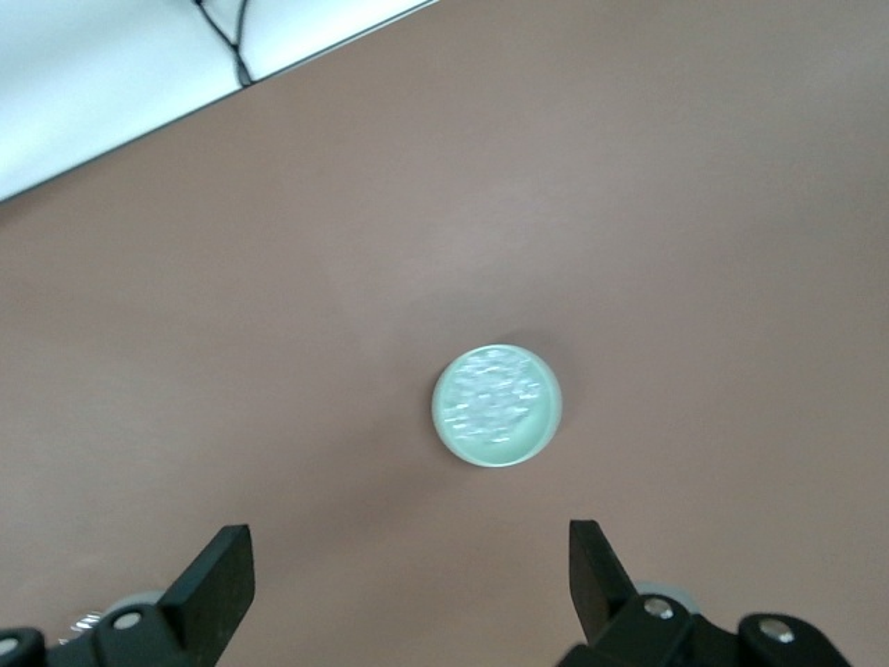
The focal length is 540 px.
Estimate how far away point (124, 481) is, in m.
0.633
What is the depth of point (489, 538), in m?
0.649
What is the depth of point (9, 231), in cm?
61.7
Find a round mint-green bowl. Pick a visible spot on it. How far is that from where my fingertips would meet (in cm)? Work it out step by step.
Where the fingertips would meet: pixel (412, 531), depth ≈ 16.4 cm
Round mint-green bowl: pixel (532, 434), depth ≈ 60.2 cm
Forward = object depth − fingertip depth = 60.2 − 16.4 = 43.8 cm
Right of the fingertips ≈ 10.6 cm
Down from the fingertips ≈ 5.0 cm
Total distance = √(forward² + right² + down²) = √(43.8² + 10.6² + 5.0²) = 45.3 cm
